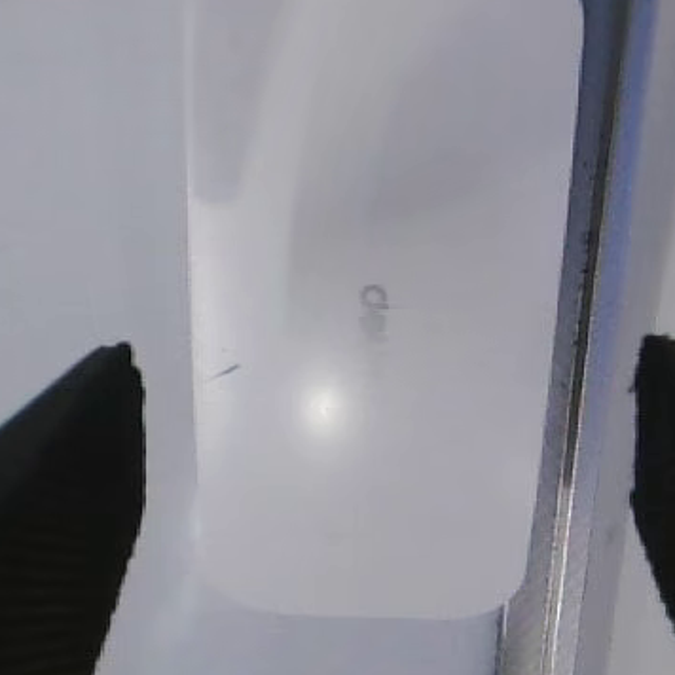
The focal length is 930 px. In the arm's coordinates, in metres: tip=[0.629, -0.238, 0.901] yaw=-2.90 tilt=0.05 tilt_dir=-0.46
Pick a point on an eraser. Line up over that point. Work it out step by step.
Eraser: pixel (380, 165)
Going straight down, the gripper lands at: (389, 268)
Offset right in the picture ≈ -0.002 m
Offset up in the picture ≈ 0.019 m
Picture right, in the arm's axes = (cos(yaw), sin(yaw)) = (cos(-2.90), sin(-2.90)) = (-0.971, -0.239)
Picture up, in the arm's axes = (-sin(yaw), cos(yaw)) = (0.239, -0.971)
Move = offset right * picture right + offset up * picture up = -0.002 * (-0.971, -0.239) + 0.019 * (0.239, -0.971) = (0.006, -0.018) m
Target = tip + move = (0.629, -0.238) + (0.006, -0.018) = (0.635, -0.256) m
Distance to move = sqrt(0.006^2 + (-0.018)^2) = 0.019 m
Lined up before moving (within 0.02 m)? 0.019 < 0.02, so yes
